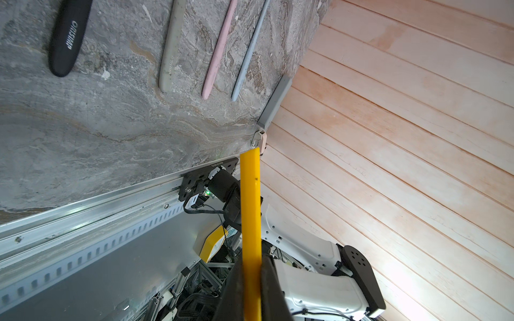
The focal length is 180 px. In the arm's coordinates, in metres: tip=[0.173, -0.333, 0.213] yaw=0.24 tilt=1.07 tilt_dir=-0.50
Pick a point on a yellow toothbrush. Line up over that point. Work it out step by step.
Yellow toothbrush: at (250, 208)
Going straight down, the gripper lands at: (62, 97)
Gap right in the image ≈ 0.018 m
Gap up in the image ≈ 0.023 m, ignoring height (the point only appears below the landing spot because of the viewpoint)
Image right, in the arm's axes = (cos(yaw), sin(yaw)) = (cos(0.24), sin(0.24)) = (0.971, 0.238)
Image up, in the arm's axes = (-sin(yaw), cos(yaw)) = (-0.238, 0.971)
Move = gap right * image right + gap up * image up = 0.018 * (0.971, 0.238) + 0.023 * (-0.238, 0.971) = (0.012, 0.027) m
Goal = tip + move = (0.173, -0.333) + (0.012, 0.027) = (0.185, -0.306) m
Length of the move = sqrt(0.012^2 + 0.027^2) = 0.030 m
Already lined up (within 0.02 m)? 0.030 >= 0.02, so no
